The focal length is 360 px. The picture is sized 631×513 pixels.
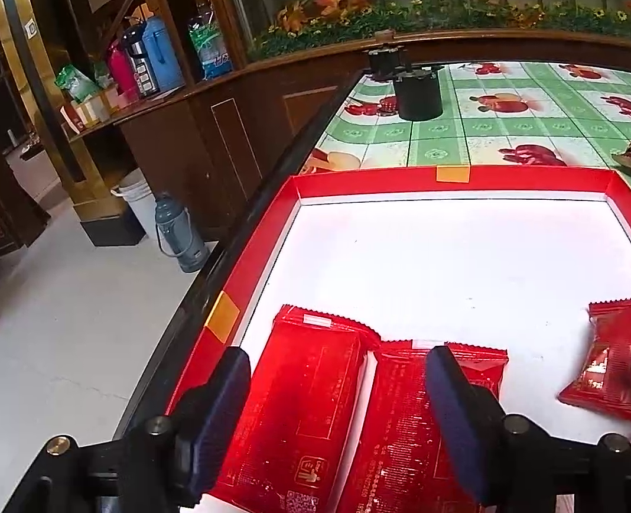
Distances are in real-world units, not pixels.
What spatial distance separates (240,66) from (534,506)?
1523 mm

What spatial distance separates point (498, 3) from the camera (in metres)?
0.963

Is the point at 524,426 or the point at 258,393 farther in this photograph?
the point at 258,393

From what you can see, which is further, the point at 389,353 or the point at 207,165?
the point at 207,165

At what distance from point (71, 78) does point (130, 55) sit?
0.337 m

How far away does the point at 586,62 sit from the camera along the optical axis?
3.021ft

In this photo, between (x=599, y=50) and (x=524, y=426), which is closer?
(x=524, y=426)

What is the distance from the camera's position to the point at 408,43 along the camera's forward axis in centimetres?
109.5

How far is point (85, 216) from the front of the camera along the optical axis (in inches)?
76.93

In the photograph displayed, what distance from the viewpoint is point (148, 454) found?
0.210 feet

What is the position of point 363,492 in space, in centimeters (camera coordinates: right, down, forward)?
(1.6, 8.5, 11.1)

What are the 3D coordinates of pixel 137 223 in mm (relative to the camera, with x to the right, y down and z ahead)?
(-1035, -189, 1932)

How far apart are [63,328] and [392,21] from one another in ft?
6.785

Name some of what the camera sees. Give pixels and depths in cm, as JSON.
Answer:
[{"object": "red-rimmed white tray", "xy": [449, 179], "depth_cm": 24.6}, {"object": "black pot", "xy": [417, 93], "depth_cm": 38.4}]

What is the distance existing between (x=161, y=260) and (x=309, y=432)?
1.795 m

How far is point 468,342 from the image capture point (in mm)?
163

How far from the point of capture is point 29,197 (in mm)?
2686

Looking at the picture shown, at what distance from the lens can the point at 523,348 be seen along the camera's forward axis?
5.92 inches
